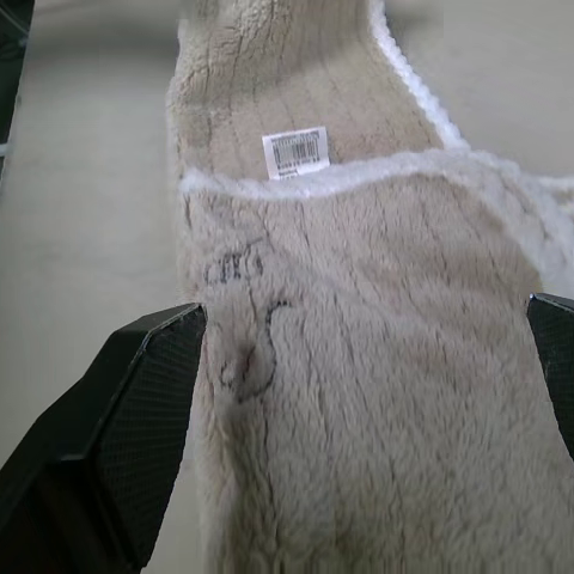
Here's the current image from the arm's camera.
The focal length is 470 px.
1. Before the grasp: does the white barcode label at 295,152 fit within a 1 inch grip aperture? Return a boolean.
true
2. Depth reading at the cloth at 354,419? [inches] No need to be exact.
roughly 4 inches
